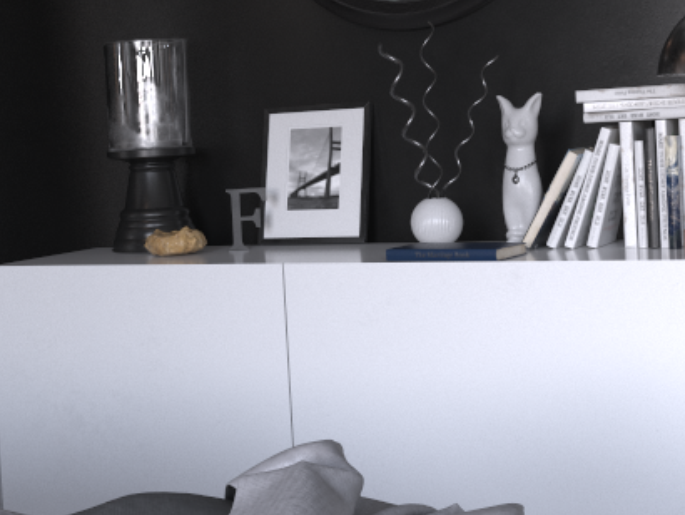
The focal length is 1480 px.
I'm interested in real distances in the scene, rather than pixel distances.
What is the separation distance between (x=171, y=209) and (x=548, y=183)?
109 centimetres

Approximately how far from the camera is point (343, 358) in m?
3.69

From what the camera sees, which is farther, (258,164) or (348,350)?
(258,164)

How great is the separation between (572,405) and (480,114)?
1024 mm

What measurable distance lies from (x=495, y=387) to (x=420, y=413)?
20 centimetres

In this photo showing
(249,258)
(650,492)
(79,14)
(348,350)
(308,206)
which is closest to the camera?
(650,492)

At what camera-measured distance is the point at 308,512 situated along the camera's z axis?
180cm

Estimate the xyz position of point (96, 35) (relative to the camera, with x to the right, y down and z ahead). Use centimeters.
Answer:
(-78, -71, 465)

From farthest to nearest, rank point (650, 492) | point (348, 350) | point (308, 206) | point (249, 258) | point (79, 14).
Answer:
1. point (79, 14)
2. point (308, 206)
3. point (249, 258)
4. point (348, 350)
5. point (650, 492)

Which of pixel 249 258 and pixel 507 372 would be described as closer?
pixel 507 372

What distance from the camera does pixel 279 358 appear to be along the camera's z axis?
3.76 meters

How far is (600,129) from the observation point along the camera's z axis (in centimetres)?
405

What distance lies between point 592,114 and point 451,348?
0.69 meters

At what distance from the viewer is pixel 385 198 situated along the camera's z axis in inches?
170

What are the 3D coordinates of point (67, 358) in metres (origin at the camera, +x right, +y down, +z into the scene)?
(-0.75, 0.28, 4.03)

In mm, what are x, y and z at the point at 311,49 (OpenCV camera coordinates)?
(-92, -613, 4358)

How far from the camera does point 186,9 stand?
4509 millimetres

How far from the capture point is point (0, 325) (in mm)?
4104

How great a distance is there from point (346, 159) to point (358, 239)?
9.4 inches

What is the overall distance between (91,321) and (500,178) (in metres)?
1.20

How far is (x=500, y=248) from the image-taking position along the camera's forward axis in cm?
353

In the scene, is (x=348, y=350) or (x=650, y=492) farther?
(x=348, y=350)

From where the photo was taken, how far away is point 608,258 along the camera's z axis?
3473 millimetres
